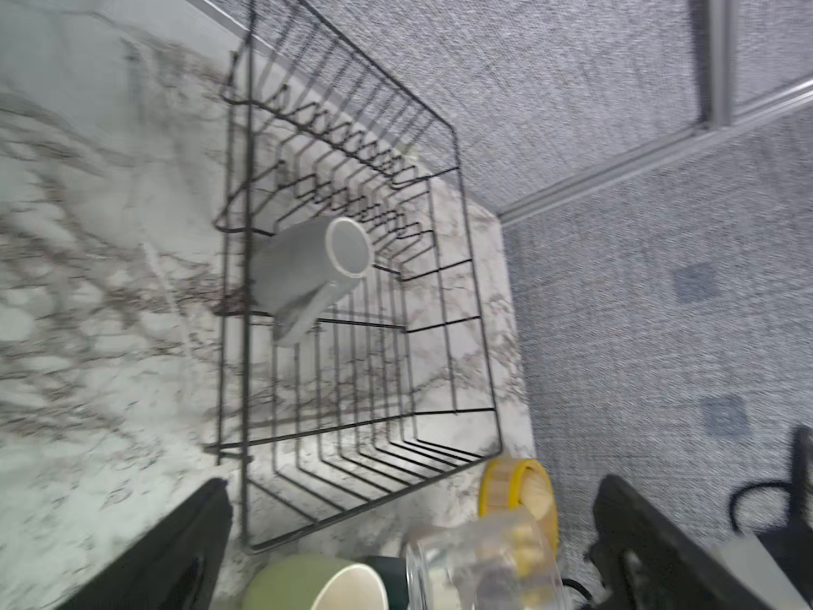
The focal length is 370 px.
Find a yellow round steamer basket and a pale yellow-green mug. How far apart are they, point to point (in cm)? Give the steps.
Yellow round steamer basket: pixel (517, 484), depth ≈ 58.0 cm
Pale yellow-green mug: pixel (304, 581), depth ≈ 27.9 cm
Difference across the image ≈ 26.5 cm
Depth difference = 58.0 − 27.9 = 30.1 cm
Total distance = √(difference across the image² + depth difference²) = √(26.5² + 30.1²) = 40.1 cm
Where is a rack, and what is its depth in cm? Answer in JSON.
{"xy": [356, 415], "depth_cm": 43.8}
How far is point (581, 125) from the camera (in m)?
0.717
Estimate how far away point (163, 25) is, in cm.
37.0
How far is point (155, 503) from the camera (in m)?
0.278
